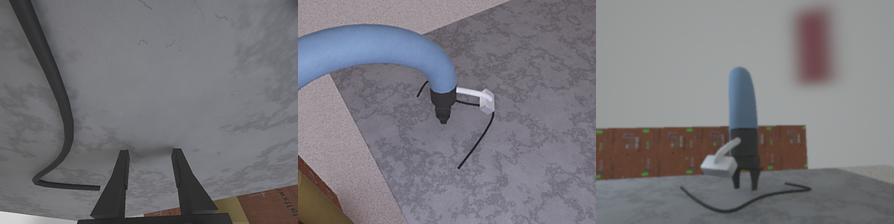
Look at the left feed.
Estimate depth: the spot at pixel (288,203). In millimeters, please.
341
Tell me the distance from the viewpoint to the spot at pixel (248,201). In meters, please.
0.389
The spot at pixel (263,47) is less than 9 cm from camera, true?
yes
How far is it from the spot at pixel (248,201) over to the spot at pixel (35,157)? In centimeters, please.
55.2
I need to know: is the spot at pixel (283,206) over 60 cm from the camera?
no
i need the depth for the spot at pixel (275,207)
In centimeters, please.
34.9
